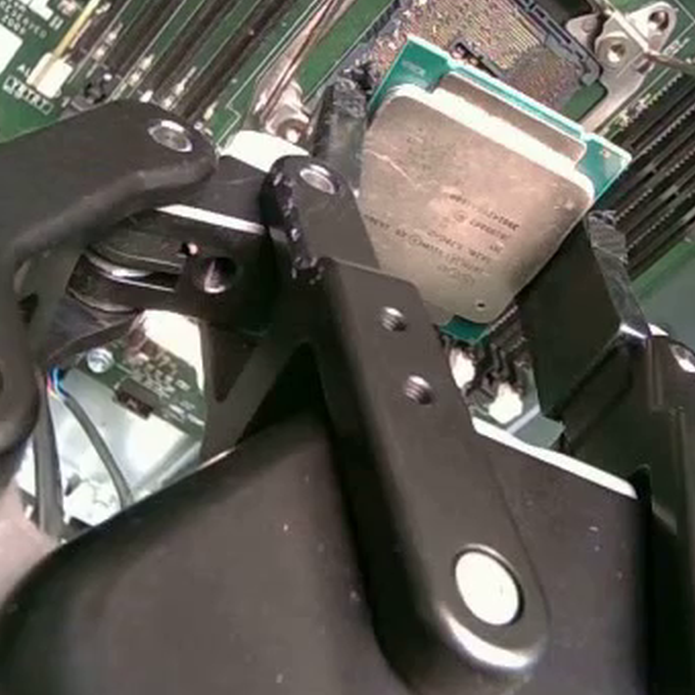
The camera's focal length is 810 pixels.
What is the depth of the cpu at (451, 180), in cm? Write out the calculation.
Actual span ~ 4.0 cm
Edges: (366, 126), (556, 247)
Span in the image = sqrt((556 - 366)**2 + (247 - 126)**2) = 225 px
Distance = focal length * actual span / span in the image = 810 * 4.0 / 225 = 14.4 cm
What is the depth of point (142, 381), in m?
0.25
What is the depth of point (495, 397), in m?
0.24
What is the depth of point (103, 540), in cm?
6.0
